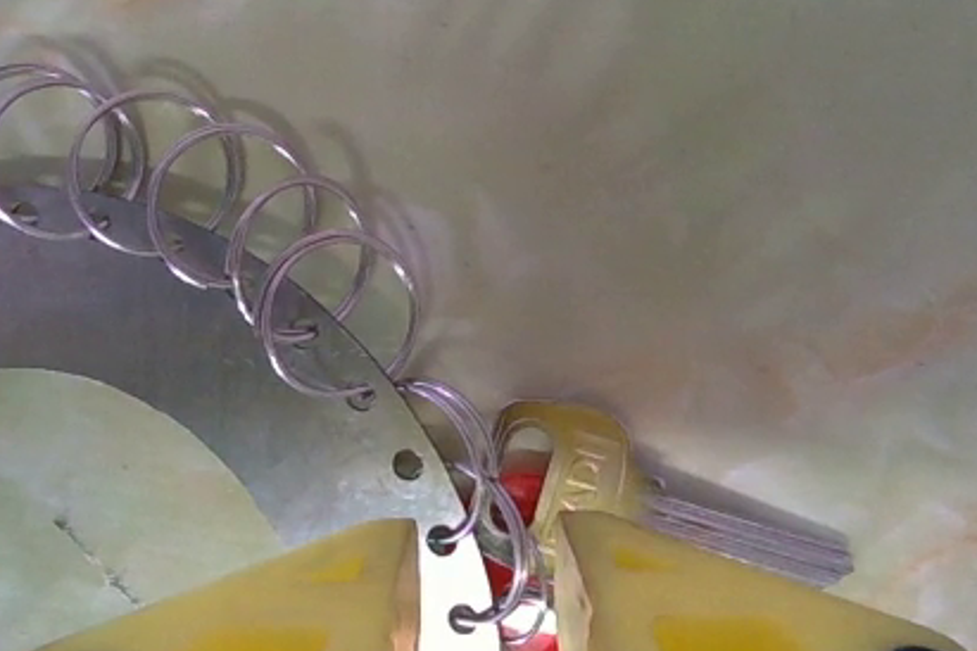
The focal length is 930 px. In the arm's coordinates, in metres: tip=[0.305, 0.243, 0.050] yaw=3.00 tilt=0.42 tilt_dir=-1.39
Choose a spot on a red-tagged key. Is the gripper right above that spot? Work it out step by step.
Red-tagged key: at (528, 485)
Spot straight below the gripper: (523, 443)
Gap right in the image ≈ 0.001 m
Gap up in the image ≈ -0.006 m
Image right, in the arm's axes = (cos(yaw), sin(yaw)) = (cos(3.00), sin(3.00)) = (-0.990, 0.141)
Image up, in the arm's axes = (-sin(yaw), cos(yaw)) = (-0.141, -0.990)
Move = gap right × image right + gap up × image up = 0.001 × (-0.990, 0.141) + (-0.006) × (-0.141, -0.990) = (0.000, 0.006) m
Target = tip + move = (0.305, 0.243) + (0.000, 0.006) = (0.305, 0.249) m
Length of the move = √(0.000² + 0.006²) = 0.006 m
Lined up (within 0.02 m)? 0.006 < 0.02, so yes
